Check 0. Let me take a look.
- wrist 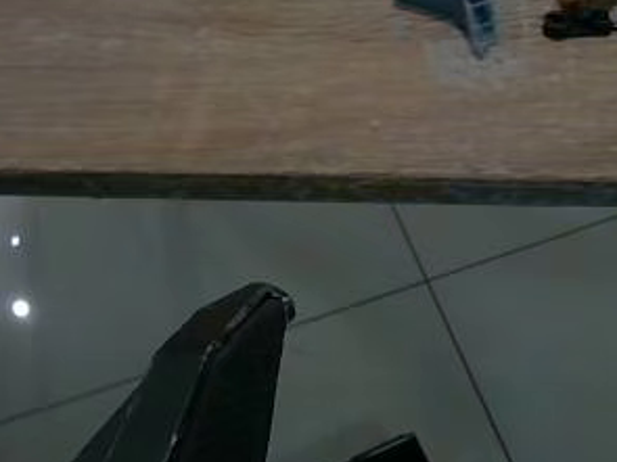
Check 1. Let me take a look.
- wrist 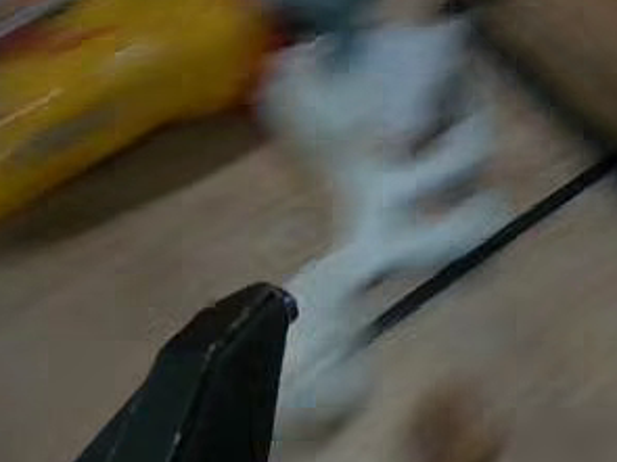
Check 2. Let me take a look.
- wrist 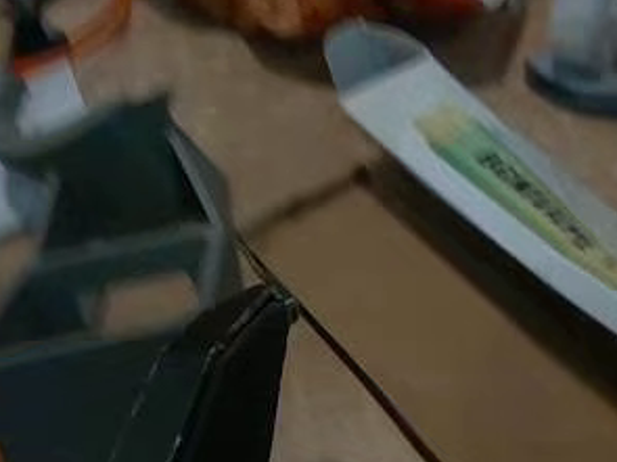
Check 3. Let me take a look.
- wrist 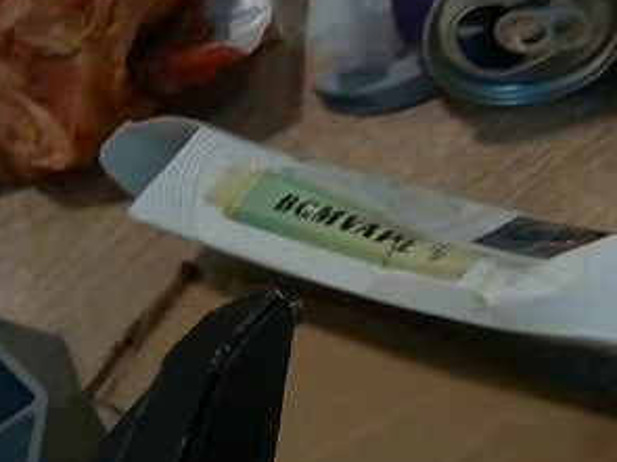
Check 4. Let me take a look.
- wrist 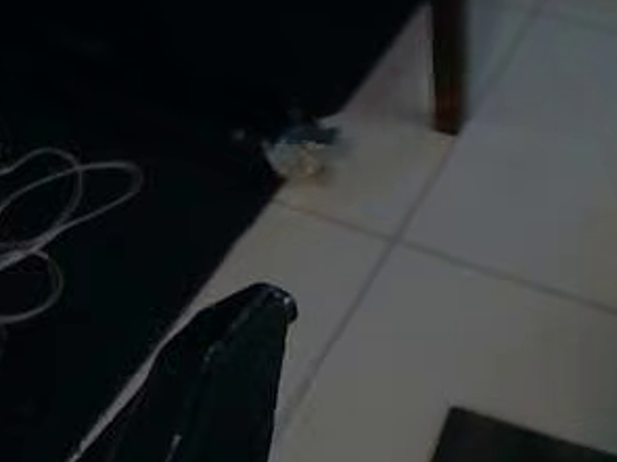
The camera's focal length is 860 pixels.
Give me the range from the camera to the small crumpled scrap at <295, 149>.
1.14 m

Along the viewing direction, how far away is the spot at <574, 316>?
0.99 m

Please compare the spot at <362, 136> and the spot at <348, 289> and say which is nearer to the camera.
the spot at <348, 289>

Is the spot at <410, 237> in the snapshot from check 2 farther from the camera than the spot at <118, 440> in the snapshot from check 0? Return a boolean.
true

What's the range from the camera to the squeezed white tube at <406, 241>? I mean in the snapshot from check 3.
0.17 m

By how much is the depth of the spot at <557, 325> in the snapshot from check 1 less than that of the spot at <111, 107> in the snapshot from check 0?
0.04 m

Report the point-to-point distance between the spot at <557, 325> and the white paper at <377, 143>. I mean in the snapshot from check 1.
0.07 m

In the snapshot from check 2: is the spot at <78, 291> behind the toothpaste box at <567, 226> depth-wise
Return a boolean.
true

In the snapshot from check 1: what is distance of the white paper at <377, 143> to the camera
0.22 m

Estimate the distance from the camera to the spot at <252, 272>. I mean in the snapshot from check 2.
0.23 m

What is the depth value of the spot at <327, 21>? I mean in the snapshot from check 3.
0.24 m

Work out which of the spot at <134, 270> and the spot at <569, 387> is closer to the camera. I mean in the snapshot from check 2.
the spot at <569, 387>

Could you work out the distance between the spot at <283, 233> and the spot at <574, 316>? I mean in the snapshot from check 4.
0.38 m

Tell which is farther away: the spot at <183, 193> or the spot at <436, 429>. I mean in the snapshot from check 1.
the spot at <183, 193>

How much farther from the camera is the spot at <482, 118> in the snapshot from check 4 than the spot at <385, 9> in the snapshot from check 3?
1.00 m

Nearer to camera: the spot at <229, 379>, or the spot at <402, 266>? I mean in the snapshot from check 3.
the spot at <229, 379>

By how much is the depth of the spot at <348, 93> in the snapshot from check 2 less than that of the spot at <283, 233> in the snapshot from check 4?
0.91 m

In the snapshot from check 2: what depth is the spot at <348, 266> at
0.22 m

